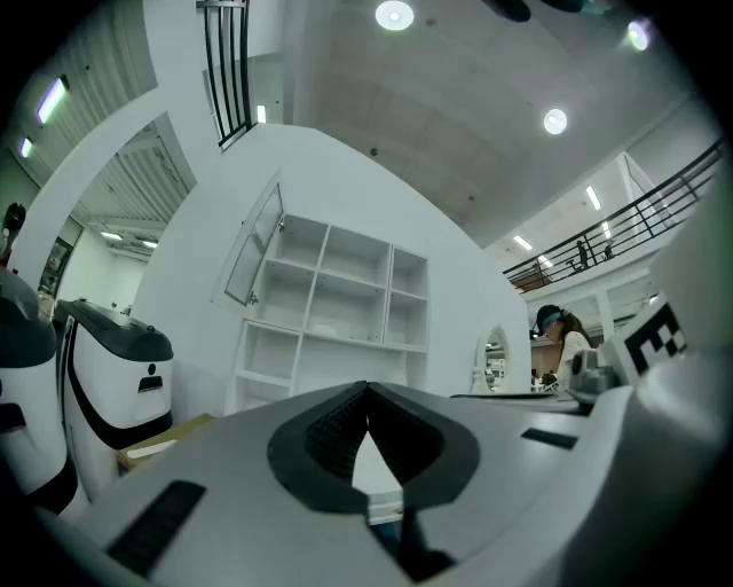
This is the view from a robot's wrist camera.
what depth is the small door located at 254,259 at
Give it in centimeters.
approx. 68.1 cm
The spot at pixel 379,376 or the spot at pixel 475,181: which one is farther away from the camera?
the spot at pixel 475,181
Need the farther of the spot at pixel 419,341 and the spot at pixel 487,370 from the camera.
the spot at pixel 487,370
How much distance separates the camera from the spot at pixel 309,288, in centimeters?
approx. 107.3 cm
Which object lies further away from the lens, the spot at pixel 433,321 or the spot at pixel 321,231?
the spot at pixel 433,321
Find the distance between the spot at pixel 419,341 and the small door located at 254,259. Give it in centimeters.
approx. 98.6 cm
